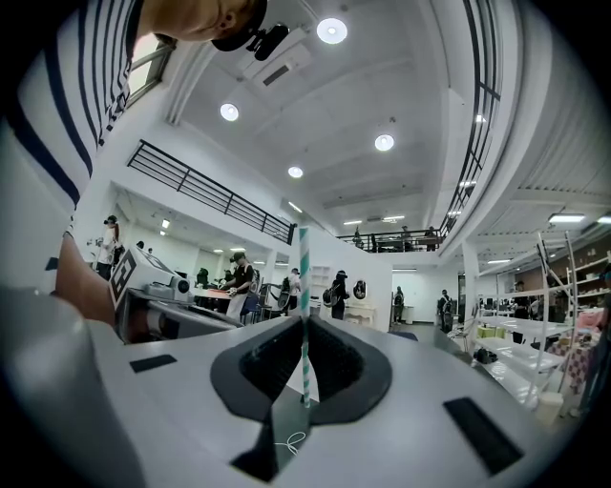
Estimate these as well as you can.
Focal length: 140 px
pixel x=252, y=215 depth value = 479.3cm
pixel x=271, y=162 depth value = 543.3cm
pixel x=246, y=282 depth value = 225.7cm
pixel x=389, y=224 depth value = 811.8cm
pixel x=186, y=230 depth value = 497.2cm
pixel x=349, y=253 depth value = 450.5cm
